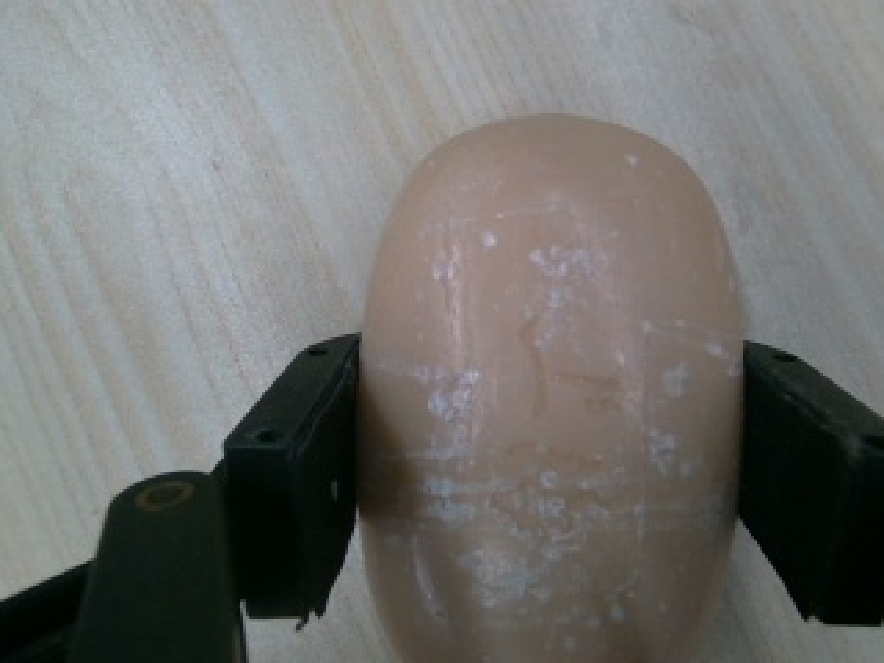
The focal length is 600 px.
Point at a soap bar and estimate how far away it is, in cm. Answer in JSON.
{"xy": [551, 390], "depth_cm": 7.0}
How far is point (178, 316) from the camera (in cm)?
10.8
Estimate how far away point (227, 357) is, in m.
0.109
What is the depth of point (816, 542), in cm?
7.0
